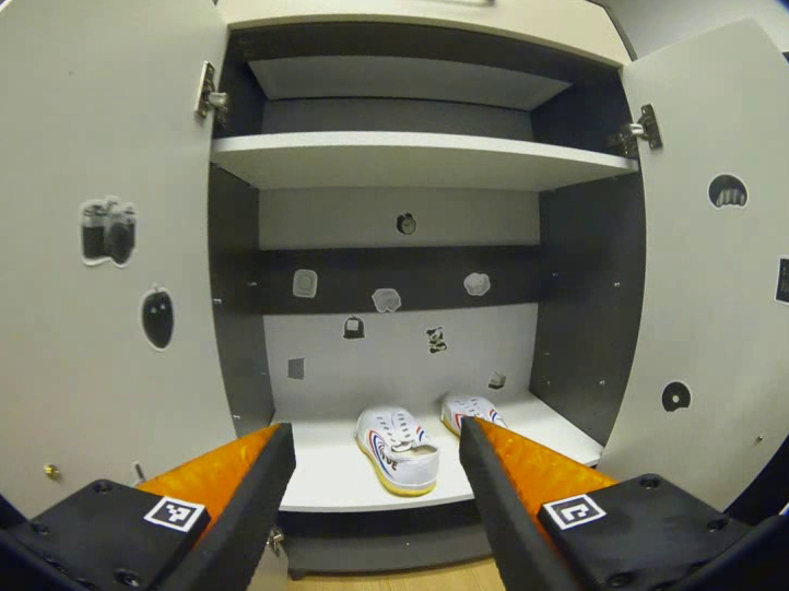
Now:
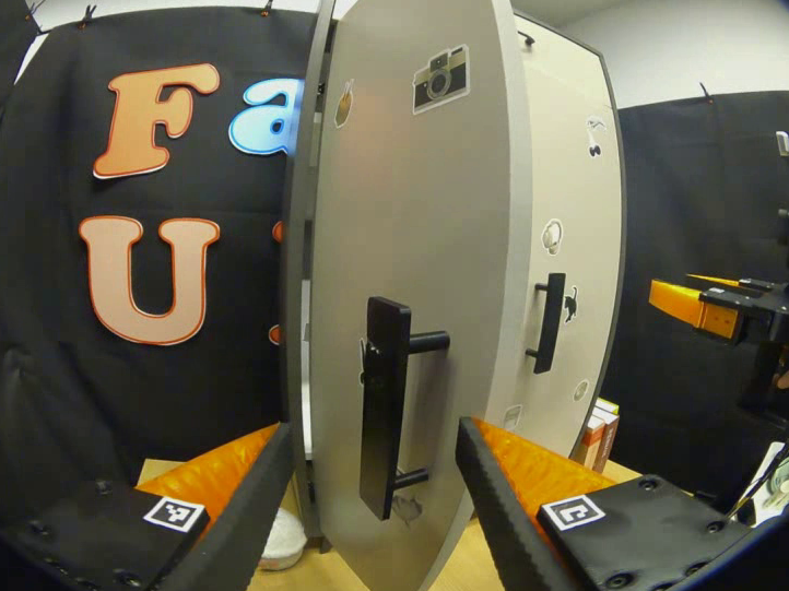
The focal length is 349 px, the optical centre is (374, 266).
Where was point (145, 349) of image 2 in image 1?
hidden
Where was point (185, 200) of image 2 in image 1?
hidden
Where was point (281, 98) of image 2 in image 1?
hidden
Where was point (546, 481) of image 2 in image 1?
on the gripper
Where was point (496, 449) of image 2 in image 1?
on the gripper
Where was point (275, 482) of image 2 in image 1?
on the gripper
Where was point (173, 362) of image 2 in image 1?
hidden
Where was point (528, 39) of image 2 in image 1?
out of view
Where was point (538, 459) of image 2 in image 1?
on the gripper
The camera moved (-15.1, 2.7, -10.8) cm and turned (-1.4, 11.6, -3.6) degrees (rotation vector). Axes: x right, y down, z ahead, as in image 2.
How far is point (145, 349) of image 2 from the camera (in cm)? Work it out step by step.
Match in image 1: hidden, so can't triangulate
Depth by eye: about 60.9 cm
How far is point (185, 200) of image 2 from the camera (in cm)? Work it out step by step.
Match in image 1: hidden, so can't triangulate
Depth by eye: about 61.6 cm
